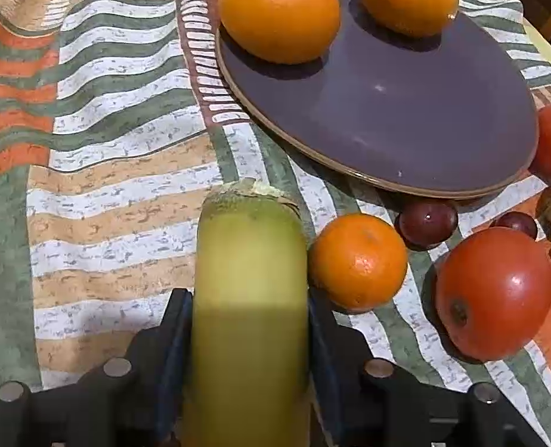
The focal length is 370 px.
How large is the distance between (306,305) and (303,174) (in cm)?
6.2

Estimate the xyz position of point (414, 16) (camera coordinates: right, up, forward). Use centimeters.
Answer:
(8.3, 11.9, 17.9)

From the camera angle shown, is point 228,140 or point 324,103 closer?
point 228,140

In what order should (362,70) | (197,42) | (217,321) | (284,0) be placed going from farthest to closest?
(362,70) > (197,42) > (284,0) > (217,321)

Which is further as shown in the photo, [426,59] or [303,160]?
[426,59]

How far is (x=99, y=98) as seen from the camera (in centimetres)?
15.0

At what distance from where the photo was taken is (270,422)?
0.276 feet

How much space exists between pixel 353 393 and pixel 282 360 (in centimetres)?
2.3

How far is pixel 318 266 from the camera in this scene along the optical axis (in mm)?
121

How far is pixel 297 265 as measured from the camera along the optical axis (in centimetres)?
10.5

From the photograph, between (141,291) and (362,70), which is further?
(362,70)

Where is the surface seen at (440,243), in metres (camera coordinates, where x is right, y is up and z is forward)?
(0.073, -0.009, 0.150)

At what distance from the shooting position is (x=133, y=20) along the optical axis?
0.173 metres

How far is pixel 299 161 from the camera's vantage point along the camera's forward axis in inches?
5.92

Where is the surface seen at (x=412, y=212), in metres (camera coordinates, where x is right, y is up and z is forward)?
(0.055, 0.004, 0.141)

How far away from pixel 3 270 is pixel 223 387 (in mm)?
92

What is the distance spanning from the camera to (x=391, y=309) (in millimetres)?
134

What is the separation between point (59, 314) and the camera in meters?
0.108

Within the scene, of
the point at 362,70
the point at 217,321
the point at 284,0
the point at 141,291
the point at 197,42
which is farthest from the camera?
the point at 362,70

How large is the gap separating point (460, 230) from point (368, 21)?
0.146 metres

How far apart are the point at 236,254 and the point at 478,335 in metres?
0.088

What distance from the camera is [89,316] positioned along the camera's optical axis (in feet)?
0.364

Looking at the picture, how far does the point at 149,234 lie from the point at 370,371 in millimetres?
91
